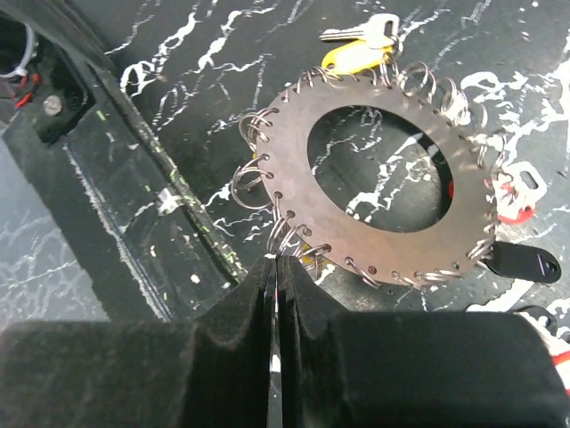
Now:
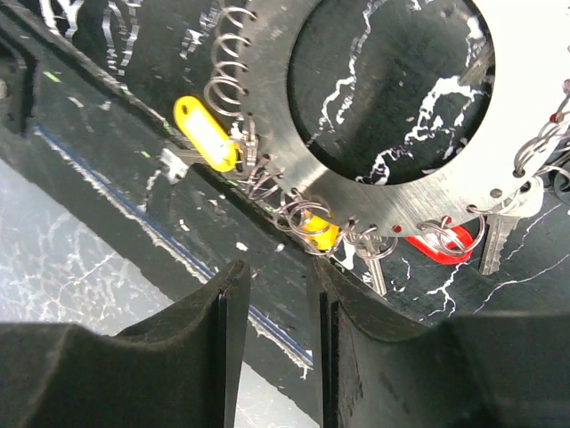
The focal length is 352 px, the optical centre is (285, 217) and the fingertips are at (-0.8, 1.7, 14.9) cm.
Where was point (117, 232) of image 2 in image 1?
[88, 243]
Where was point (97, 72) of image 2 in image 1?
[138, 124]
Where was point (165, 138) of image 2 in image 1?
[168, 182]
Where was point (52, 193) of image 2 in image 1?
[45, 197]
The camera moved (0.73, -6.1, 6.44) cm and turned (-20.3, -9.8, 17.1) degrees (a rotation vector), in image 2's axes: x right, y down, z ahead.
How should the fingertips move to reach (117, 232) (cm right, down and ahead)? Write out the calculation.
Match in image 1: (88, 243)
Lens distortion: small
Corrected for the turn = (88, 243) rotated by (20.3, 9.8, -17.1) degrees = (156, 166)
Shift in y = 166 - 232 = -66 px
Pixels from centre = 166 - 217 = -51 px
Depth = (focal length · move down - pixels from centre · move ahead) / shift = (352 · (-6.1) - (-51) · 6.44) / (-66) = (-2147.2 - (-328.44)) / (-66) = -1818.76 / (-66) = 27.6 cm
Right of the camera = (x - centre x) · depth / focal length = (117 - 285) · 27.6 / 352 = -13.2 cm
Down from the camera = (y - centre y) · depth / focal length = (232 - 217) · 27.6 / 352 = 1.2 cm
From the fingertips = (right, down, depth) - fingertips = (-13.2, 1.2, 27.6) - (-0.8, 1.7, 14.9) = (-12.4, -0.5, 12.7) cm
Between the fingers? no
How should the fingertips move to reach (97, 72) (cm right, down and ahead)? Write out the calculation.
Match in image 1: (138, 124)
Lens distortion: small
Corrected for the turn = (138, 124) rotated by (20.3, 9.8, -17.1) degrees = (147, 30)
Shift in x = 147 - 97 = 50 px
Pixels from centre = 147 - 285 = -138 px
Depth = (focal length · move right - pixels from centre · move ahead) / shift = (352 · 0.73 - (-138) · 6.44) / 50 = (256.96 - (-888.72)) / 50 = 1145.68 / 50 = 22.9 cm
Right of the camera ≈ -12.4 cm
Down from the camera ≈ -9.6 cm
From the fingertips = (right, down, depth) - fingertips = (-12.4, -9.6, 22.9) - (-0.8, 1.7, 14.9) = (-11.6, -11.3, 8.0) cm
Between the fingers? no
